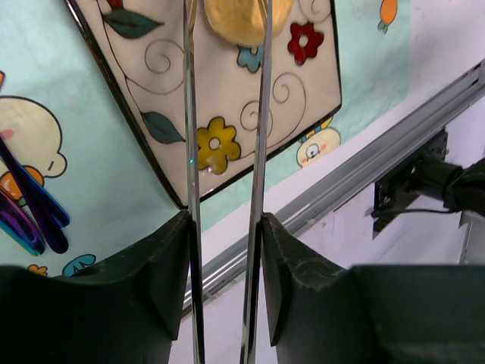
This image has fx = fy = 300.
If this photo were converted to a disparity image with closer points shown lighter, which would be darker, the pale golden bread roll at x=236, y=19 or the thin metal strip at x=384, y=153?
A. the thin metal strip
B. the pale golden bread roll
A.
Trimming the image upward from its lower edge, which of the pale golden bread roll at x=236, y=19 or the thin metal strip at x=384, y=153 is the first to be trimmed off?
A. the thin metal strip
B. the pale golden bread roll
A.
Seen from the camera, does reaching the pale golden bread roll at x=236, y=19 from its left put the hand between the thin metal strip at x=384, y=153 and the pale golden bread roll at x=236, y=19?
A. no
B. yes
A.
Suppose the thin metal strip at x=384, y=153 and a cup placed at the exact middle of the image trade positions. Which way does the cup travel, left or right?
A. left
B. right
B.
Which would a tape measure from the camera show a bigger reading for, the thin metal strip at x=384, y=153 or the pale golden bread roll at x=236, y=19?
A. the pale golden bread roll
B. the thin metal strip
B.
